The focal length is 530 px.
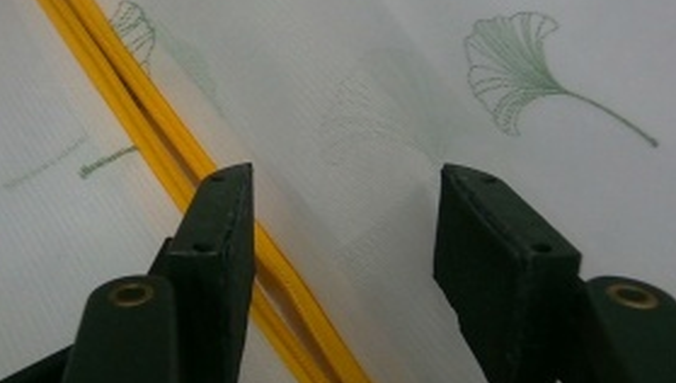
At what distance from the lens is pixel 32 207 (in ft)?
0.374

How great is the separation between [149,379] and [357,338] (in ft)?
0.225

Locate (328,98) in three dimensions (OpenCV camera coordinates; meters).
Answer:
(-0.003, -0.025, 0.138)

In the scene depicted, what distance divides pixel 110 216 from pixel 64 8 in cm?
6.5

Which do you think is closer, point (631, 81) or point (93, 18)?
point (93, 18)

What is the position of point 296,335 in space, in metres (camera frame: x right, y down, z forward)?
(-0.009, 0.029, 0.108)

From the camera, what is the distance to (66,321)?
0.101m

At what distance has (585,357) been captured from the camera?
69 mm

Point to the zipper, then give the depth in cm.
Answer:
(93, 66), 13.1 cm

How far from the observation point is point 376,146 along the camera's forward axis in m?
0.135

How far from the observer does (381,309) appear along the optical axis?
11.4 cm

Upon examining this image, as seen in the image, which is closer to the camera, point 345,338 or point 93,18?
point 345,338

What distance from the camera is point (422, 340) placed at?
100 millimetres

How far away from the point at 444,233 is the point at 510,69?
0.258ft

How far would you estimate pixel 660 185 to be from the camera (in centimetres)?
14.5

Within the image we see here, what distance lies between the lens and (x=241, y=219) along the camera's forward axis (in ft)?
0.265

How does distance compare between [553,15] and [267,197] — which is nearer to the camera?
[267,197]

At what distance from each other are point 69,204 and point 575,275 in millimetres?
103
